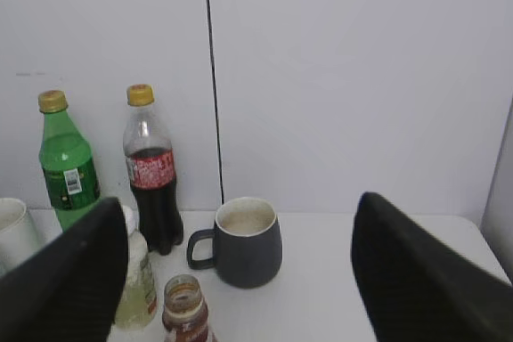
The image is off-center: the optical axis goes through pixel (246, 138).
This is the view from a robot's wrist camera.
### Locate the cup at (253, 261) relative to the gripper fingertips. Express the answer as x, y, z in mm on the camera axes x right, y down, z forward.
(10, 119, 393)

